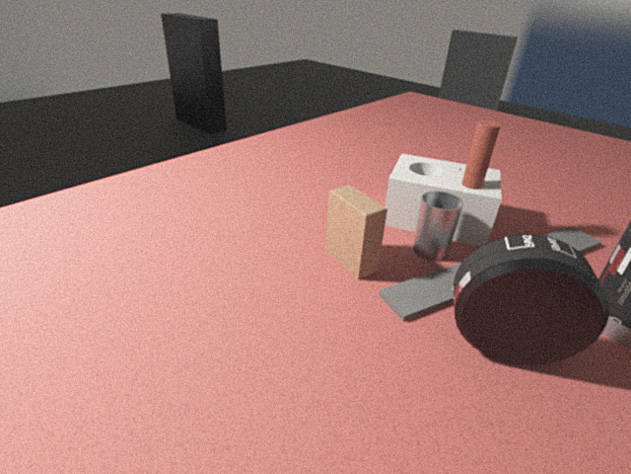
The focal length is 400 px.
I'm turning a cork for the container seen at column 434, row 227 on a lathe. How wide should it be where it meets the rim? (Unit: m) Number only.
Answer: 0.033
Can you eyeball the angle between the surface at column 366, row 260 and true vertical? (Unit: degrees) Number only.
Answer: 0
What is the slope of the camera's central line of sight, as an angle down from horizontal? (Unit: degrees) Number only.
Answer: 33
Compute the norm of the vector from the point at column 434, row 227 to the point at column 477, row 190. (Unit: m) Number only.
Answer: 0.064
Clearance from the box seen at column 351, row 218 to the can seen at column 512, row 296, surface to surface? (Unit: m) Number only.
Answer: 0.070
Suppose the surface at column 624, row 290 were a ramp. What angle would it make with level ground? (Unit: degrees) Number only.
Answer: 90
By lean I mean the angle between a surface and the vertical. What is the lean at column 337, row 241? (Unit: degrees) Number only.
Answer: 0
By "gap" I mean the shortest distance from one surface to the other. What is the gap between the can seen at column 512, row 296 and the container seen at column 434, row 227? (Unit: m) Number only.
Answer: 0.071
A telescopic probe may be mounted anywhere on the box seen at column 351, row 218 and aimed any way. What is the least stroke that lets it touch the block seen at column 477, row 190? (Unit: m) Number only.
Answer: 0.057
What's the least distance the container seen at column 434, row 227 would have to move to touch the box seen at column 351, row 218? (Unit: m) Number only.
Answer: 0.046
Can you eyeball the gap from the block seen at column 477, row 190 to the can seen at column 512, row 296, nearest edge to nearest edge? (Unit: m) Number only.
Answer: 0.111
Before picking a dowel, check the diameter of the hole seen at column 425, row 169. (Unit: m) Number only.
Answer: 0.034
